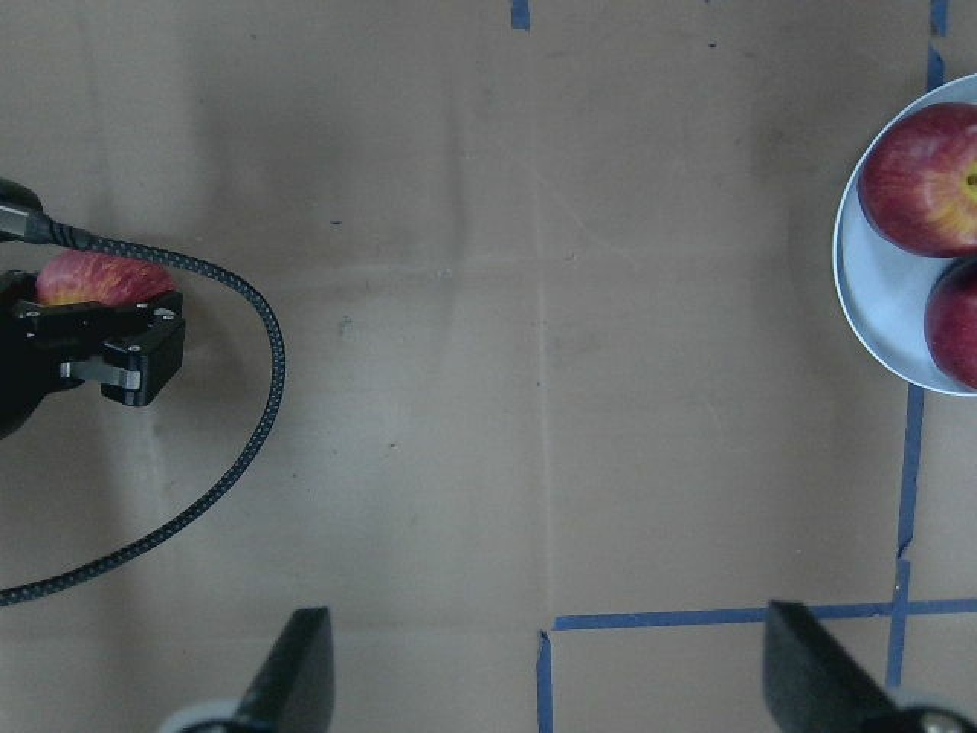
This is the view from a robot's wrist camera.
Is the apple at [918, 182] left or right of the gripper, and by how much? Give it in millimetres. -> right 197
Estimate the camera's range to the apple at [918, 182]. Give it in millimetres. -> 346
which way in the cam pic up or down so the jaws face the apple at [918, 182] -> up
